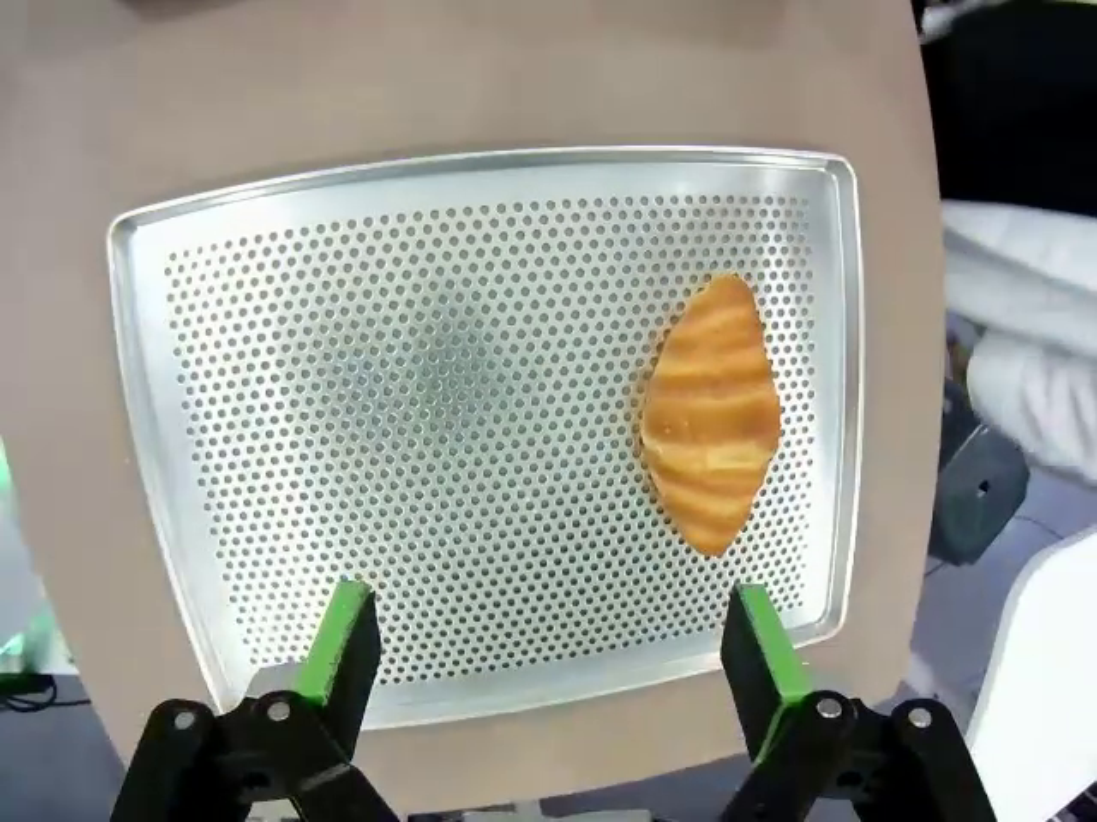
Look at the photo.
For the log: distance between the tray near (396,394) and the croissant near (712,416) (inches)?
6.1 inches.

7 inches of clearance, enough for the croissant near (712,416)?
Yes.

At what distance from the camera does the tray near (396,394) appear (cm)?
30.2 centimetres.

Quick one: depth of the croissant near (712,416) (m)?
0.286 metres.

